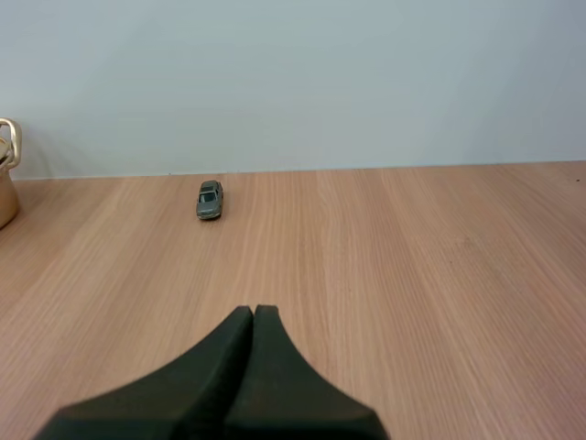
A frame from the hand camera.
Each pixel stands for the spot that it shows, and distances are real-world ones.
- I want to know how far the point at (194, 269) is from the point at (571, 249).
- About 0.352 m
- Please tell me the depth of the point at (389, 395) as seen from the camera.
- About 0.222 m
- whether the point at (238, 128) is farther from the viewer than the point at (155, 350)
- Yep
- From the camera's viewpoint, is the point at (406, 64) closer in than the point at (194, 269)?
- Nope
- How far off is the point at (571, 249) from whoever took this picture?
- About 0.328 m
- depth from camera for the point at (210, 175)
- About 0.487 m
